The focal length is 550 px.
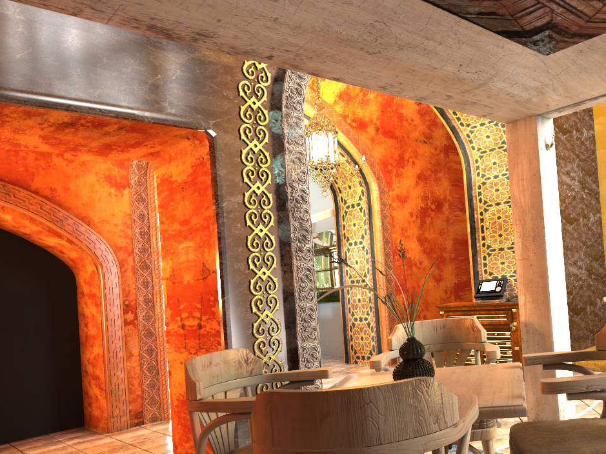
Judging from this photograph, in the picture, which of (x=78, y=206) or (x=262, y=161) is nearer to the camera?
(x=262, y=161)

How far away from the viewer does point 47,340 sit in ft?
24.8

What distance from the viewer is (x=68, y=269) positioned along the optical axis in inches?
306

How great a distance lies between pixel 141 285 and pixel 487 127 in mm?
4852

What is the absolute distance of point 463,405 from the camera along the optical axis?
5.90ft

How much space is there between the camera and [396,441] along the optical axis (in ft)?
4.92

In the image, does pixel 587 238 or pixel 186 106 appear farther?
pixel 587 238

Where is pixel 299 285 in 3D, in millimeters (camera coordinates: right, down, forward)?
(-21, 483, 4678)

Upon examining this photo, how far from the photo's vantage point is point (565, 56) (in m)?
2.68

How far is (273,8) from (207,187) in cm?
260

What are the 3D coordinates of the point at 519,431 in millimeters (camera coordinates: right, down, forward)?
(1027, 985, 2430)

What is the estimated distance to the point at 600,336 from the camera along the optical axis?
2490 mm

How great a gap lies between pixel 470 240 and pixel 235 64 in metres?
4.48

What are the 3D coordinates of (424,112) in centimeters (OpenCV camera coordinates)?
(225, -220, 1044)

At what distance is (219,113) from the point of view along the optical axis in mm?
4605

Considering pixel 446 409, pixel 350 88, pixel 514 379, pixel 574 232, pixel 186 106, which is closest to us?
pixel 446 409

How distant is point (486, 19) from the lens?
7.67 ft

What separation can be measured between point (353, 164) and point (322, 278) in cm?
303

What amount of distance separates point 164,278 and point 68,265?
2.96 m

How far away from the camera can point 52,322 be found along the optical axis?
7.60 m

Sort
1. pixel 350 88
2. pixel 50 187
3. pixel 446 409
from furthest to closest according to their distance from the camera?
pixel 350 88 > pixel 50 187 > pixel 446 409

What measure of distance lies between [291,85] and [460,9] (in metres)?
2.73

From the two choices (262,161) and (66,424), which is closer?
(262,161)
